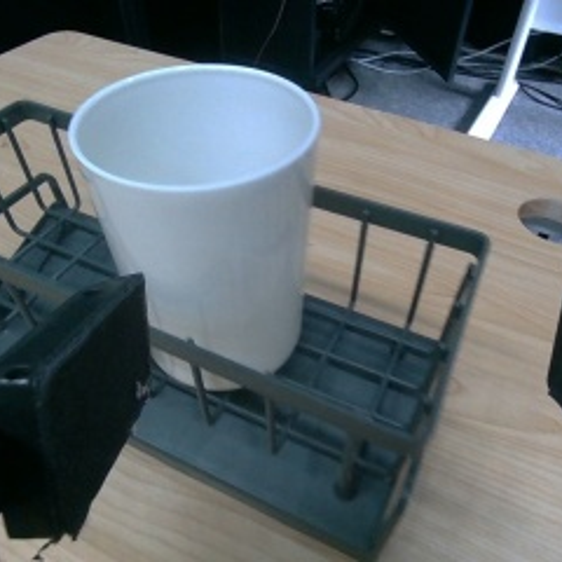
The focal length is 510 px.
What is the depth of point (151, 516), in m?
0.213
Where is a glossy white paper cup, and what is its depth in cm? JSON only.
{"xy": [195, 134], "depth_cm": 18.8}
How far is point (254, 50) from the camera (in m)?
1.571
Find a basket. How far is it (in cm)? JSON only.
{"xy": [305, 441], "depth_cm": 20.8}
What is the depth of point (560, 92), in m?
1.815
